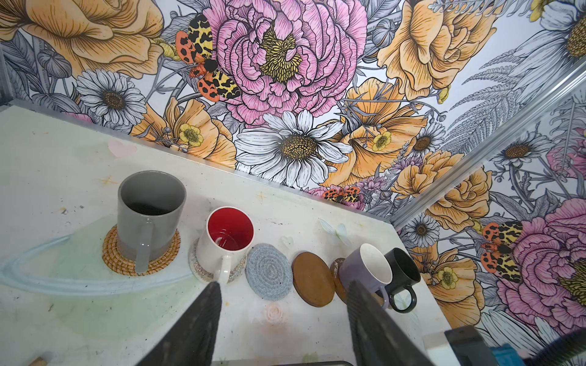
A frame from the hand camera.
- What side-to-side motion aligns the claw with the brown coaster at (314, 285) in metres? No need to be exact.
- Right 0.07 m.
- Give the lateral move that would center the gripper on the grey cup at (151, 192). (in metres) No need to be exact.
- Left 0.21 m.
